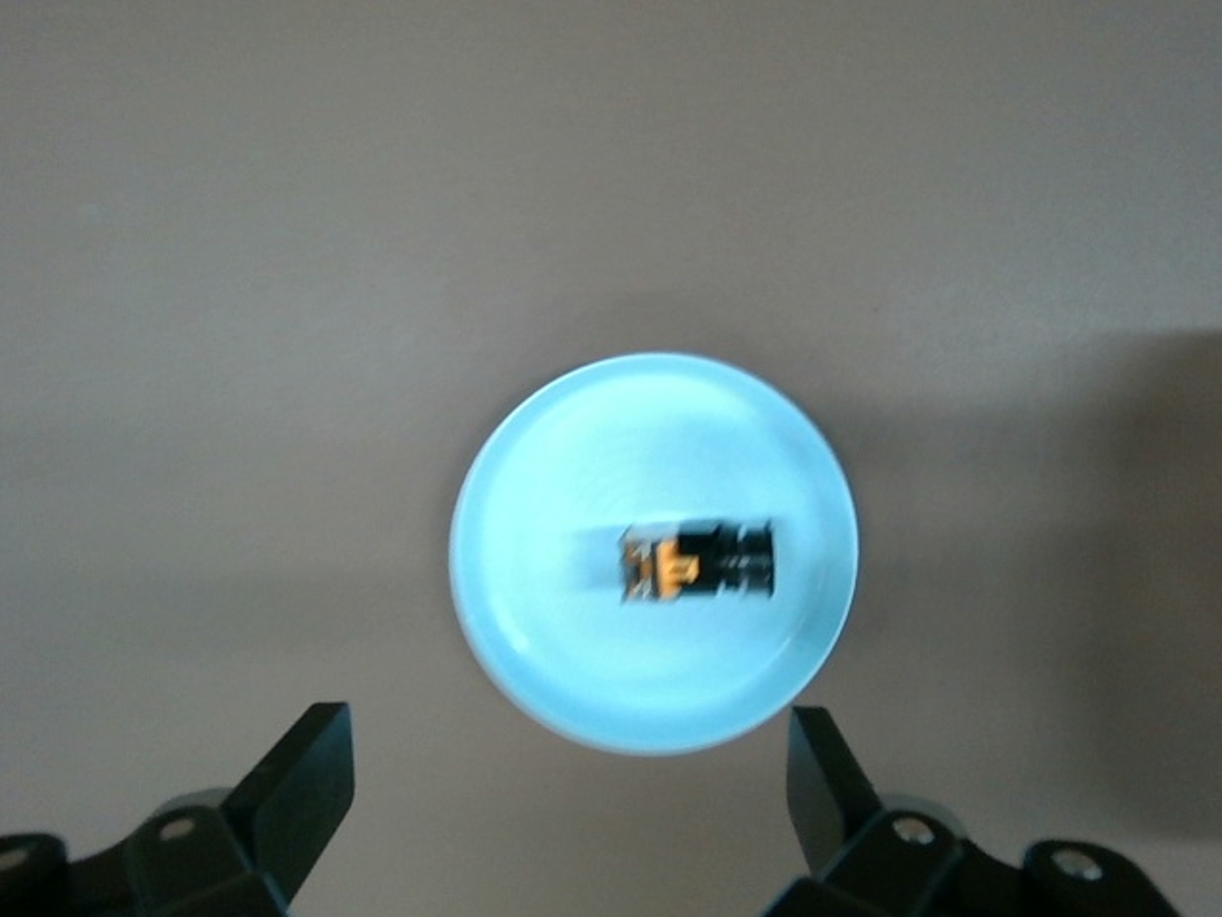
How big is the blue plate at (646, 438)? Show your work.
True size ≈ 18.7 cm
Opposite edges: (451, 554), (856, 554)
Apparent size = 856 − 451 = 405 px
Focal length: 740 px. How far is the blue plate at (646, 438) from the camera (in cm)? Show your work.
Distance from the camera = focal length × true size ÷ apparent size = 740 × 18.7 ÷ 405 = 34.2 cm
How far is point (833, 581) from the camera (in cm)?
34.6
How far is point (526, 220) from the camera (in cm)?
34.2
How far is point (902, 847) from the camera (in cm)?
10.2
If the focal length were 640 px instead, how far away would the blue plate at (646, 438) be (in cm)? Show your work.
Distance from the camera = focal length × true size ÷ apparent size = 640 × 18.7 ÷ 405 = 29.6 cm
